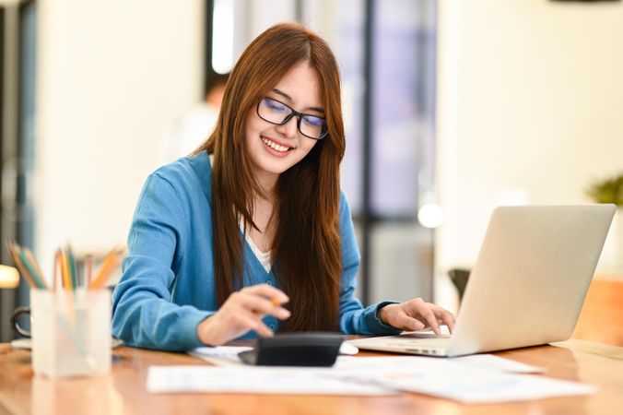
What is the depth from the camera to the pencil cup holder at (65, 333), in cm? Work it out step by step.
Edges: (70, 291), (70, 376)
True span across the line of sight ≈ 10.4 cm
Span in pixels = 376 − 291 = 85 px
Focal length ≈ 1640 px
Depth = focal length × true span ÷ span in pixels = 1640 × 10.4 ÷ 85 = 200.7 cm
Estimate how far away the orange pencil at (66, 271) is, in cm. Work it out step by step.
Edges: (63, 249), (67, 290)
True span across the line of sight ≈ 5.1 cm
Span in pixels = √((67 − 63)² + (290 − 249)²) = 41 px
Depth = focal length × true span ÷ span in pixels = 1640 × 5.1 ÷ 41 = 204.0 cm
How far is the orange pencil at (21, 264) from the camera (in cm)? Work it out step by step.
Edges: (12, 242), (31, 287)
True span across the line of sight ≈ 5.9 cm
Span in pixels = √((31 − 12)² + (287 − 242)²) = 49 px
Depth = focal length × true span ÷ span in pixels = 1640 × 5.9 ÷ 49 = 197.5 cm
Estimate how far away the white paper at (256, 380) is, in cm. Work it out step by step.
Edges: (146, 388), (396, 393)
True span across the line of sight ≈ 29.6 cm
Span in pixels = √((396 − 146)² + (393 − 388)²) = 250 px
Depth = focal length × true span ÷ span in pixels = 1640 × 29.6 ÷ 250 = 194.2 cm
